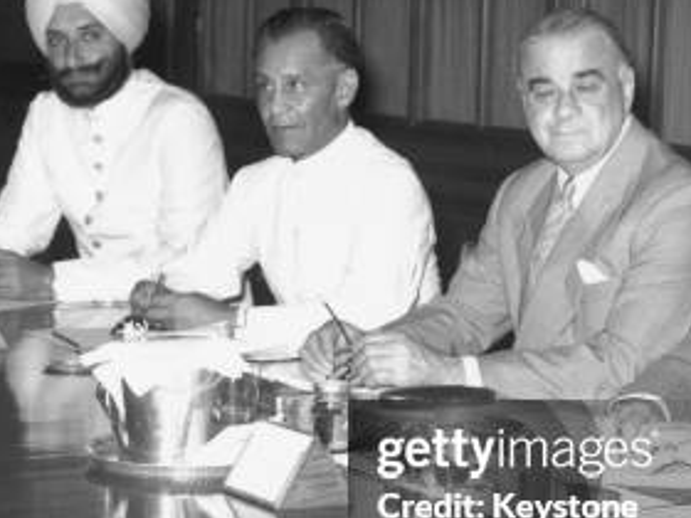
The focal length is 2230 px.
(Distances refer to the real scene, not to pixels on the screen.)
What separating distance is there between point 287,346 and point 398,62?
3.33 m

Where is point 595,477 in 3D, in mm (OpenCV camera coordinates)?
(284, 248, 2548)

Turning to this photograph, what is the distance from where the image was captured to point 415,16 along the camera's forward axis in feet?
22.0

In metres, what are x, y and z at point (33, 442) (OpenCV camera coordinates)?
(-0.40, 0.24, 2.84)

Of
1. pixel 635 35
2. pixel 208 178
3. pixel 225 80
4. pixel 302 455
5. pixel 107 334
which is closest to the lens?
pixel 302 455

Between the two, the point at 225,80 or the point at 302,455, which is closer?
the point at 302,455

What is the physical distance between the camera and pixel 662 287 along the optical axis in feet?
10.8

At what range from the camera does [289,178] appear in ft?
14.0

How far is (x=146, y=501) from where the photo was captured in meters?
2.49

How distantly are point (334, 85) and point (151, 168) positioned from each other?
0.93 m

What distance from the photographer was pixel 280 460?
246 centimetres

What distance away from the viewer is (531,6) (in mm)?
6294

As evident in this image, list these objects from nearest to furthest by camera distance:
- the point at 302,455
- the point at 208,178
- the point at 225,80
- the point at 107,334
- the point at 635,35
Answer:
the point at 302,455, the point at 107,334, the point at 208,178, the point at 635,35, the point at 225,80

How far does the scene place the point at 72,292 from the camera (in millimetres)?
4401

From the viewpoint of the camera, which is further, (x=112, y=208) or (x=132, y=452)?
(x=112, y=208)

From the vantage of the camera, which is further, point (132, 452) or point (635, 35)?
point (635, 35)

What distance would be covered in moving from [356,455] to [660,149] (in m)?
1.07

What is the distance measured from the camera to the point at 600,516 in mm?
2422

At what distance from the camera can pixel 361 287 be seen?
411 cm

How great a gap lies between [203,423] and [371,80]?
444 cm

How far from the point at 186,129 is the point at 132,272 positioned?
57 cm

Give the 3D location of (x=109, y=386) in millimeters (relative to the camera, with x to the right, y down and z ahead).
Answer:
(-276, 149, 2602)

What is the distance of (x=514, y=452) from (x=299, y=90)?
1.87 meters
